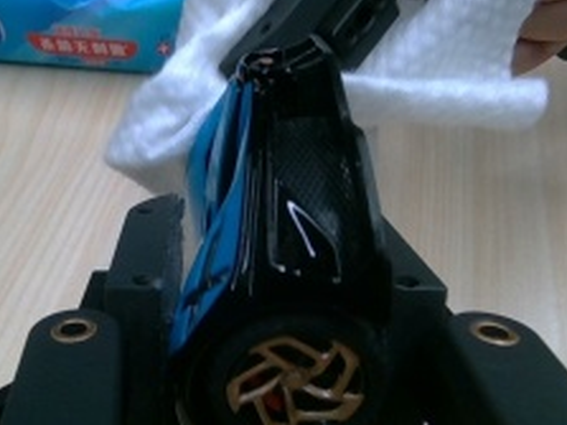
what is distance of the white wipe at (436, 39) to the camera approximately 151 millimetres
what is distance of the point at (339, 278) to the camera approximately 73 millimetres
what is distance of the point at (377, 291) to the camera approximately 74 millimetres
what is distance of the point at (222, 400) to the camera approximately 73 millimetres
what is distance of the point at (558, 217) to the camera approximately 241 millimetres
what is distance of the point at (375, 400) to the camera approximately 75 millimetres
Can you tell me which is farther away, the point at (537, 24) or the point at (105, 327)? the point at (537, 24)
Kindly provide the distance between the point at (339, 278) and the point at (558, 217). approximately 197 millimetres
